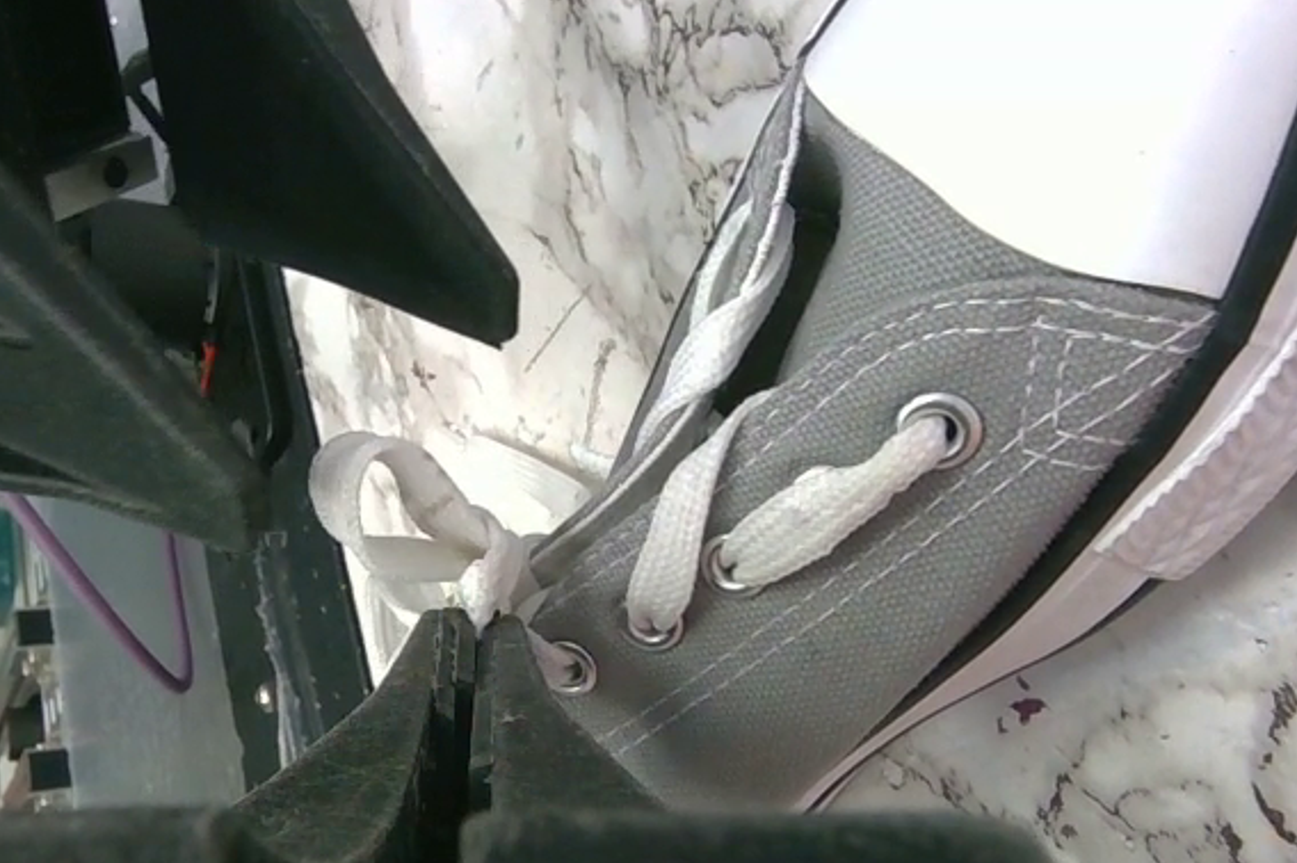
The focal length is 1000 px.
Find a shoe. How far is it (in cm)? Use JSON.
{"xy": [1092, 213], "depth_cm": 10.2}
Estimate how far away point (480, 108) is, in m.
0.28
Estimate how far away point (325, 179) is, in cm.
16.4
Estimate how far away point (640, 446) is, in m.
0.14
